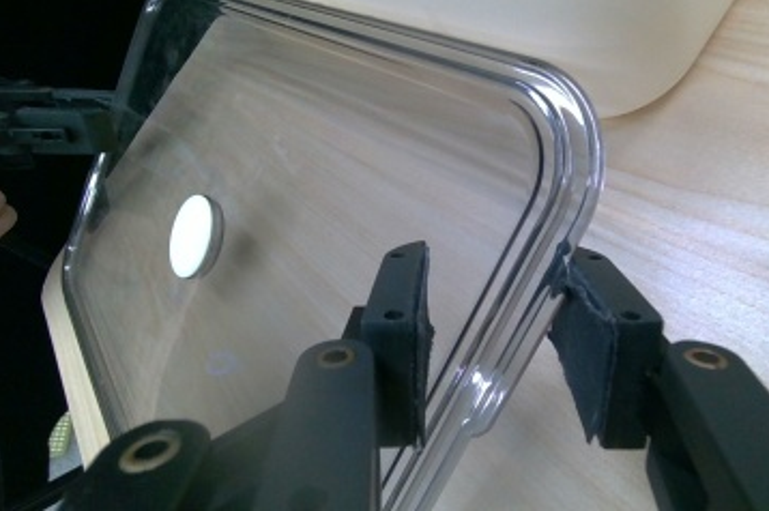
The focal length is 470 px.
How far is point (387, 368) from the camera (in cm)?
7.4
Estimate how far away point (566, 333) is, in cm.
9.3
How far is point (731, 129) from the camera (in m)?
0.122
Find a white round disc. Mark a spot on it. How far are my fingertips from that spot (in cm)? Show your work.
Where the fingertips would meet: at (487, 279), depth ≈ 11.2 cm
White round disc: at (196, 226), depth ≈ 21.5 cm
Forward = object depth − fingertip depth = 21.5 − 11.2 = 10.3 cm
Right of the fingertips ≈ -12.6 cm
Down from the fingertips ≈ -1.8 cm
Straight-line distance = √(forward² + right² + down²) = √(10.3² + (-12.6)² + (-1.8)²) = 16.4 cm
